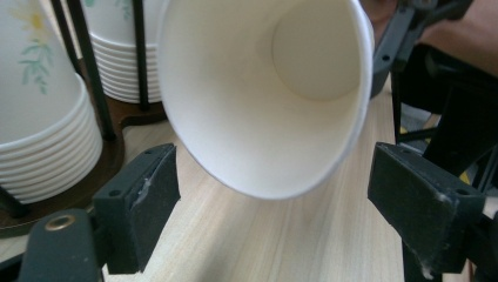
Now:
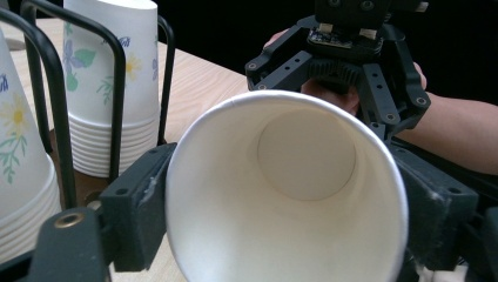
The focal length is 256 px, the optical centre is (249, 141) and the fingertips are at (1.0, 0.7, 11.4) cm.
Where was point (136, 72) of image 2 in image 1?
out of view
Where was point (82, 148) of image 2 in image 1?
[110, 72]
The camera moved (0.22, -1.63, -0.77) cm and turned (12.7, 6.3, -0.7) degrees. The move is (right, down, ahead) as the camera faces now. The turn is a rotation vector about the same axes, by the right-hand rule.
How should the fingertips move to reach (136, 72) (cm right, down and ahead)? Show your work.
In image 1: out of view, so can't triangulate
Depth ≈ 17.3 cm
Right of the camera = (x − centre x) × depth / focal length = (136 − 249) × 17.3 / 256 = -7.6 cm
Down from the camera = (y − centre y) × depth / focal length = (72 − 141) × 17.3 / 256 = -4.7 cm
From the fingertips = (right, down, depth) − fingertips = (-7.6, -4.7, 17.3) − (1.0, 0.7, 11.4) = (-8.6, -5.4, 5.9) cm
Between the fingers? no
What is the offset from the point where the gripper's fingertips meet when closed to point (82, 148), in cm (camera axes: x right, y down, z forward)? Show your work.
In image 1: (110, 72)
Lens distortion: small
Without the rotation = (110, 72) rotated by (-12.7, -6.3, 0.7) degrees = (78, 126)
Shift in y = 126 − 148 = -22 px
Pixels from centre = 126 − 141 = -15 px
Depth = (focal length × move down − pixels from centre × move ahead) / shift = (256 × (-1.63) − (-15) × (-0.77)) / (-22) = (-417.28 − 11.55) / (-22) = -428.83 / (-22) = 19.5 cm
Right of the camera = (x − centre x) × depth / focal length = (82 − 249) × 19.5 / 256 = -12.7 cm
Down from the camera = (y − centre y) × depth / focal length = (148 − 141) × 19.5 / 256 = 0.5 cm
From the fingertips = (right, down, depth) − fingertips = (-12.7, 0.5, 19.5) − (1.0, 0.7, 11.4) = (-13.7, -0.2, 8.1) cm
Between the fingers? no
